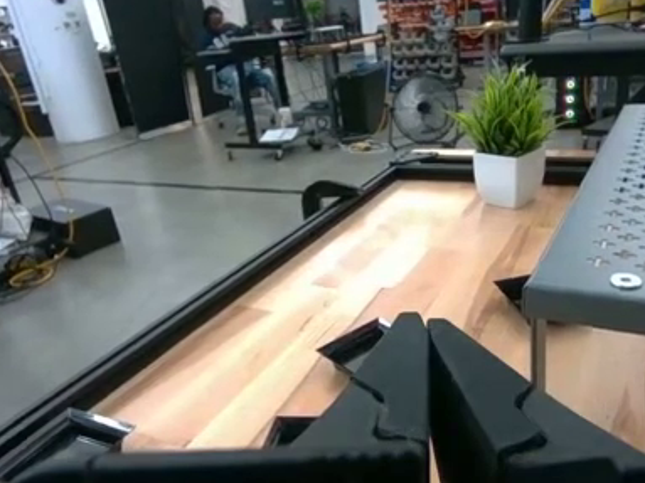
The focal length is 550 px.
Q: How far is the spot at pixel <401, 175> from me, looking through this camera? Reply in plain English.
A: From the viewpoint of this photo, the spot at pixel <401, 175> is 82 centimeters away.
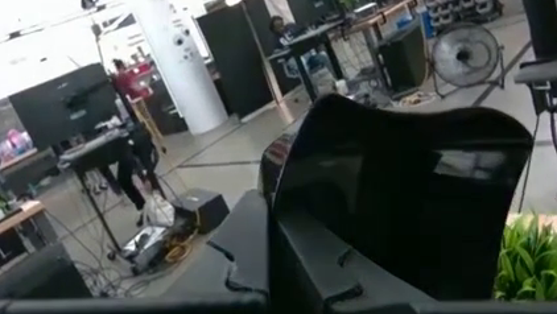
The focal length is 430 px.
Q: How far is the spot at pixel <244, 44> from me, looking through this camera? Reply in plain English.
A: From the viewpoint of this photo, the spot at pixel <244, 44> is 502 centimeters away.
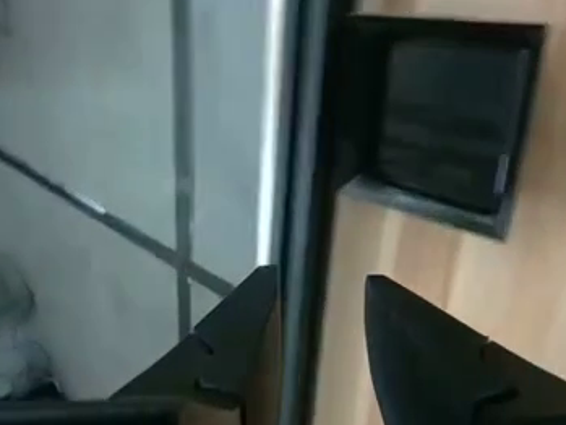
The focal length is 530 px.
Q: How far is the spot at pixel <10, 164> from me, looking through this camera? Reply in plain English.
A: From the viewpoint of this photo, the spot at pixel <10, 164> is 251 centimeters away.
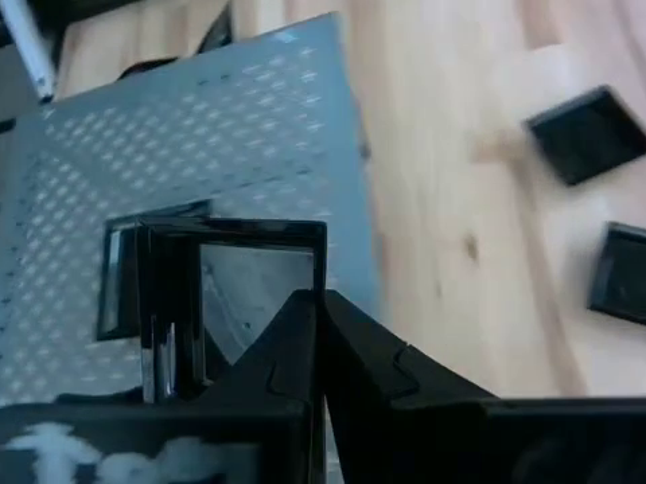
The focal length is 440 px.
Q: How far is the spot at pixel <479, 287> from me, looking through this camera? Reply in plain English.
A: From the viewpoint of this photo, the spot at pixel <479, 287> is 33 centimeters away.
